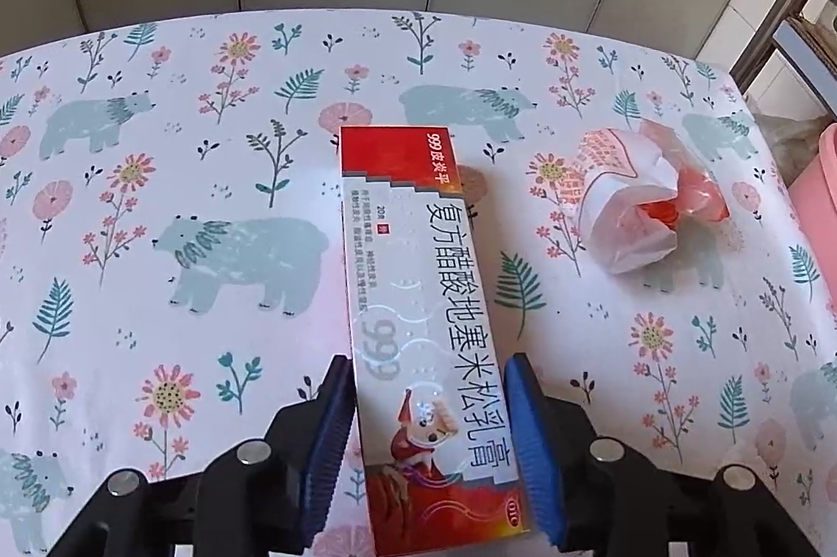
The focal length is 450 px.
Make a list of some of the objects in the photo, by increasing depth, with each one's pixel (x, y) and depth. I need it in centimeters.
1. crumpled plastic wrapper: [627, 193]; 14.3 cm
2. clear plastic bag: [793, 145]; 48.9 cm

